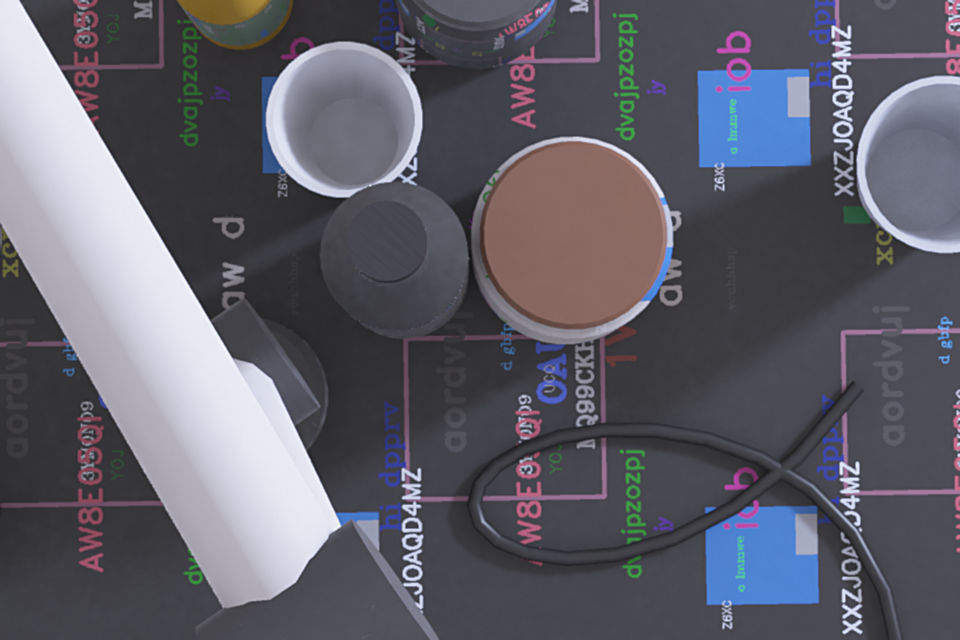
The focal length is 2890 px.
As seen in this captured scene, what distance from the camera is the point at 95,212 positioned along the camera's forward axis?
2.981 ft

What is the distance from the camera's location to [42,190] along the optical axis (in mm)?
910

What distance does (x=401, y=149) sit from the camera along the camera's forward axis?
4.172 ft

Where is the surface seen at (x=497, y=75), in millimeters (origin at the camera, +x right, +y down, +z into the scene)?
(8, -111, 1312)

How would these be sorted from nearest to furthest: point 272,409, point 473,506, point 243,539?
point 243,539 < point 272,409 < point 473,506

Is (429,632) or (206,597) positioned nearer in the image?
(429,632)

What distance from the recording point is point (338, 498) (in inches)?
51.39

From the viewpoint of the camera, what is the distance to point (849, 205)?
4.298 ft

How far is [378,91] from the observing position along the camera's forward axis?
1279 mm

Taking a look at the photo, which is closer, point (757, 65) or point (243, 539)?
point (243, 539)

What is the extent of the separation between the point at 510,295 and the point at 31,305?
24.6cm

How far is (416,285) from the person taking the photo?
3.723 feet

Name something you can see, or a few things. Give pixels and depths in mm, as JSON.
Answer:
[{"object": "jar", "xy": [570, 240], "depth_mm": 1191}]

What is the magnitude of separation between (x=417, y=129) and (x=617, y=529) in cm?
21.7

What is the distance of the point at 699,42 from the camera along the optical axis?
1313mm

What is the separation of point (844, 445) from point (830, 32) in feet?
0.616

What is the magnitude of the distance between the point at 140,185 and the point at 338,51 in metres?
0.143

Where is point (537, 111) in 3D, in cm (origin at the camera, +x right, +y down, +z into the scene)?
(2.6, -9.5, 131.2)
